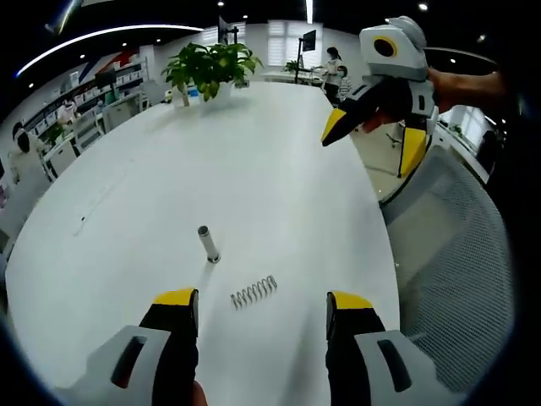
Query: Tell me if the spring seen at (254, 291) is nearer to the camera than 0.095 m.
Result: No.
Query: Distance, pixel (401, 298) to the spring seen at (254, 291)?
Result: About 0.214 m.
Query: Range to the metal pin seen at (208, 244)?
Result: About 0.180 m.
